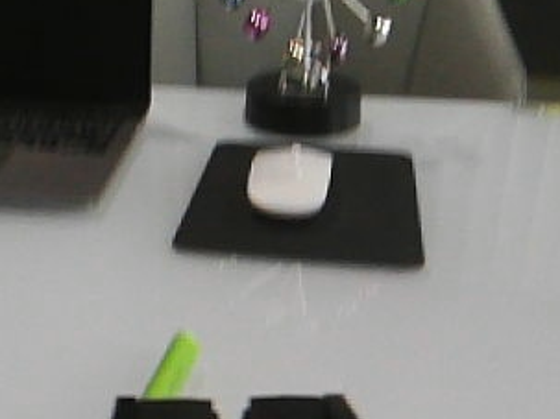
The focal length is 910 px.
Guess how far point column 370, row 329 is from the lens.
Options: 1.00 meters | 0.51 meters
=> 0.51 meters
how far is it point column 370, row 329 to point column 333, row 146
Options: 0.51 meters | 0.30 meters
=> 0.30 meters
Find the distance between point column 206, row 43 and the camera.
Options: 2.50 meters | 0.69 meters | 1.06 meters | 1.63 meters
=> 1.06 meters
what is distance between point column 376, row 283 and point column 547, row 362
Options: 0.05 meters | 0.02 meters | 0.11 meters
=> 0.11 meters
